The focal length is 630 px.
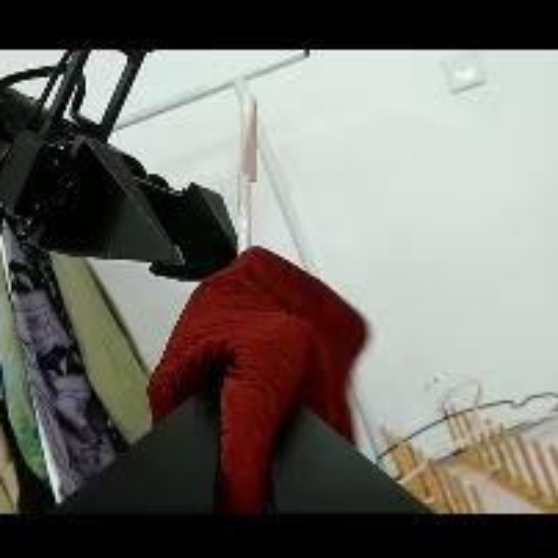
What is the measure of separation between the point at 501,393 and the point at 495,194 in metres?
0.39

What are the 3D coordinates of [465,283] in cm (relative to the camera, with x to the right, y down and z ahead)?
(36.0, 0.9, 125.6)

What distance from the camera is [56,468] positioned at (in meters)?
0.96

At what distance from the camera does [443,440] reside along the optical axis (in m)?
1.20

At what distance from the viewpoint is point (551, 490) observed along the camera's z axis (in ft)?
2.86

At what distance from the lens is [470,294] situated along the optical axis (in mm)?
1253

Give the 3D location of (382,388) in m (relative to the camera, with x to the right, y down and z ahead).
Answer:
(0.205, 0.217, 1.262)

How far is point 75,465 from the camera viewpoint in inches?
38.76

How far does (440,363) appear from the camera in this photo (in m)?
1.25

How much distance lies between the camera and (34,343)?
1.00 metres

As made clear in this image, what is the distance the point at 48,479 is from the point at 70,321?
0.854 ft

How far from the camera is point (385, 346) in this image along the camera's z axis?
1.26m

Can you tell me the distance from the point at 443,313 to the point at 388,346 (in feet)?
0.40

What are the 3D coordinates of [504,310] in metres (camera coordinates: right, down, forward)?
(0.430, 0.062, 1.246)

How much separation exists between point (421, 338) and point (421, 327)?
0.071ft

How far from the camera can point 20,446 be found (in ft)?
3.23

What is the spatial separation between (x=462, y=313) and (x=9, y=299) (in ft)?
2.71

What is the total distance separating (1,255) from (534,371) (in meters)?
0.99
